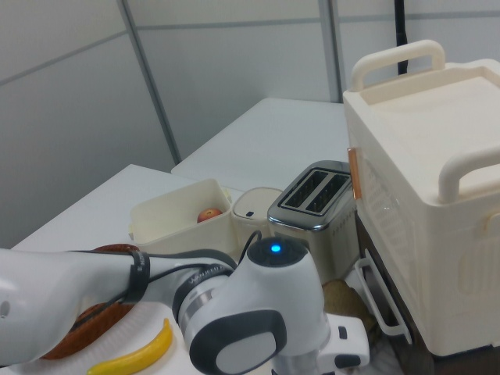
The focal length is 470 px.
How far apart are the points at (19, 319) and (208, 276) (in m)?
0.225
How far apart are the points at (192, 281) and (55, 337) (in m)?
0.179
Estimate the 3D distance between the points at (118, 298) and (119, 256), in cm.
5.2
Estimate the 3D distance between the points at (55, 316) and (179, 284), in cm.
18.2
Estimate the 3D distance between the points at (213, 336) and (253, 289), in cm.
6.6
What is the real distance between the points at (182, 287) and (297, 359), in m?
0.167
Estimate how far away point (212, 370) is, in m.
0.533
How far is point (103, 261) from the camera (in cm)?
55.2
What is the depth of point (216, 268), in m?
0.606
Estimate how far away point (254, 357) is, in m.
0.533
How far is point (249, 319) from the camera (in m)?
0.526
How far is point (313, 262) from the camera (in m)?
0.557
